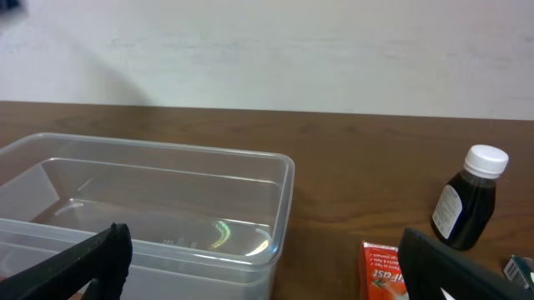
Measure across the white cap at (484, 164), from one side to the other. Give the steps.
Actual size: about 3.2 cm
Edges: (480, 177), (491, 146)
Size in pixels = sqrt((491 - 480)^2 + (177 - 146)^2) = 33 px
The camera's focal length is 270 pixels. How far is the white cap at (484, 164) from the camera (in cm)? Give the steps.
Depth = focal length * actual size / size in pixels = 270 * 3.2 / 33 = 26.2 cm
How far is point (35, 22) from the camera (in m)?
0.570
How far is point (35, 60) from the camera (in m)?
0.616
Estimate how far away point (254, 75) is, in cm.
56.5
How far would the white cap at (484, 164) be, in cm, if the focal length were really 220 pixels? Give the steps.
Depth = focal length * actual size / size in pixels = 220 * 3.2 / 33 = 21.3 cm
